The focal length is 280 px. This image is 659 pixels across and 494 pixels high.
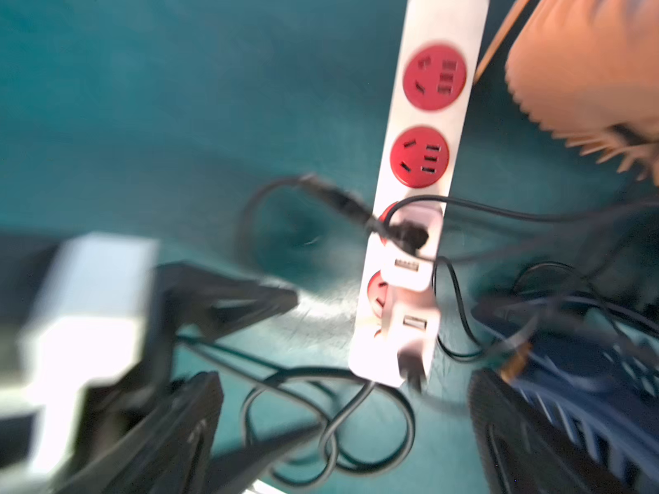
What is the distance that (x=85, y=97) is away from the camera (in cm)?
26.2

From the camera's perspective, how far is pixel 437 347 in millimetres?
224

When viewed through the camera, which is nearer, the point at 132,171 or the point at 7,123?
the point at 132,171

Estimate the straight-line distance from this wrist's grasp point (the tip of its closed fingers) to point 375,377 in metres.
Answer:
0.152

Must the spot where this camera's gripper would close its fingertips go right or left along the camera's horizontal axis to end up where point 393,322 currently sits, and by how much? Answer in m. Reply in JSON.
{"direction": "right", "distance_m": 0.030}

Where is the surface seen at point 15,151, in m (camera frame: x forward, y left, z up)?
(0.295, 0.332, 0.094)

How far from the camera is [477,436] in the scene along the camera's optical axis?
94 millimetres

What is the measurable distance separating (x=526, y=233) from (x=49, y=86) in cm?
44.0

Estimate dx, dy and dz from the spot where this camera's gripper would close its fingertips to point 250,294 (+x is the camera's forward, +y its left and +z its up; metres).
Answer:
(0.086, 0.058, 0.021)

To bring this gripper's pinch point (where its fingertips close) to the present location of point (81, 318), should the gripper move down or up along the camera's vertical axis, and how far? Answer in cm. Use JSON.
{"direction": "up", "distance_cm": 3.1}

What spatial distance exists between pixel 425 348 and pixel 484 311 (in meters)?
0.079

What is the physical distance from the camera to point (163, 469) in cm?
6.6

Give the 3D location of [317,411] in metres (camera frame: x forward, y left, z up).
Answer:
(0.256, 0.011, -0.139)

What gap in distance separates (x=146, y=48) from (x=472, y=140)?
0.278 m

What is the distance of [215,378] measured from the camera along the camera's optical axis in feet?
0.295

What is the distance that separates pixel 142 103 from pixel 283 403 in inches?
11.33

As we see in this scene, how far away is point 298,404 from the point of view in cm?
26.0

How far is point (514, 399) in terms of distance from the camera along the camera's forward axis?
0.261 ft

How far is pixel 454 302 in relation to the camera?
21.5 centimetres

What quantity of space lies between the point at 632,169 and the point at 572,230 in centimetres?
4.7

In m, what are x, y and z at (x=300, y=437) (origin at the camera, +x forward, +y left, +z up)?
(0.160, 0.016, -0.100)

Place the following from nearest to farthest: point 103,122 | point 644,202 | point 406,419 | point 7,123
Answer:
point 644,202
point 406,419
point 103,122
point 7,123

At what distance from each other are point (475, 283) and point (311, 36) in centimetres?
21.1

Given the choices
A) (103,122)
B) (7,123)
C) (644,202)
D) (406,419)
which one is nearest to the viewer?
(644,202)

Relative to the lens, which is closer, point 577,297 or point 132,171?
point 577,297

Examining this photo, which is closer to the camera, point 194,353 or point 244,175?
point 244,175

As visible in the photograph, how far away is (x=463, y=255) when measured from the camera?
0.207 metres
